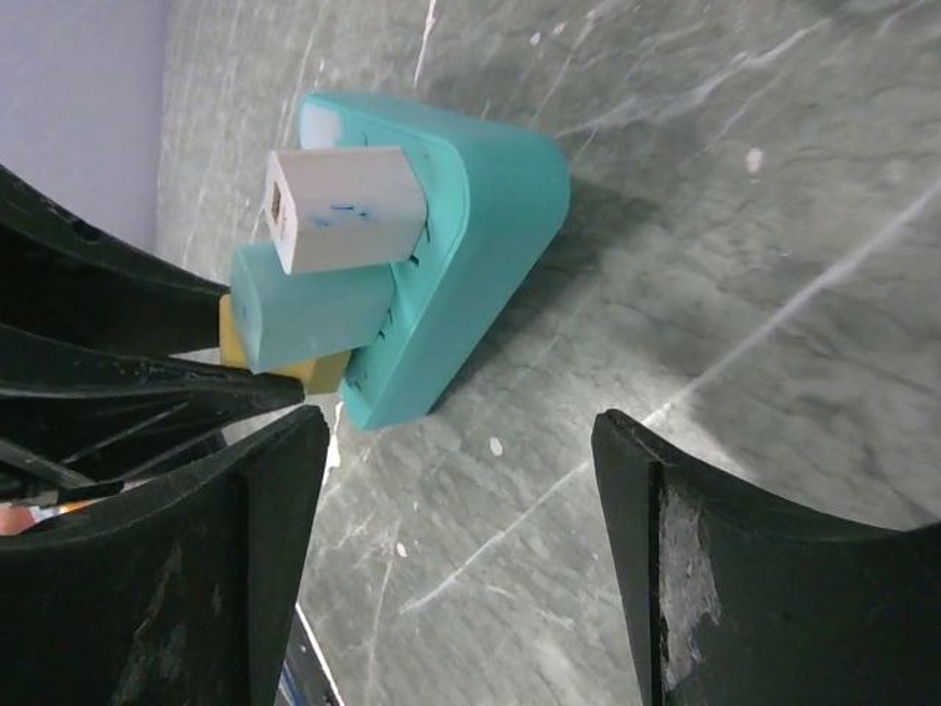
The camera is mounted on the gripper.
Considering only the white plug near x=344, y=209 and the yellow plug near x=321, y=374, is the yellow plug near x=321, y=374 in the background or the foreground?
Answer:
the background
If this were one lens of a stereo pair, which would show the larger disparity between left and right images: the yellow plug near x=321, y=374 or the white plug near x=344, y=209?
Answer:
the white plug
